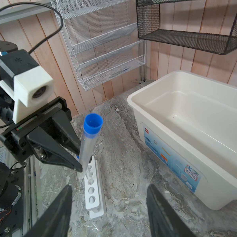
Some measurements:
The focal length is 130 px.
Prompt: What is the two-direction offset between the gripper axis and the white rack at (95,201), in inches?
Response: 1.2 inches to the left / 9.6 inches down

Prompt: How far in front of the end effector tip, along its axis, is the white rack at (95,201), in inches?
Response: 5.8 inches

Prompt: Could you estimate how far the white bin at (185,164) is from the fingertips of the gripper, in inches?
Response: 10.8 inches

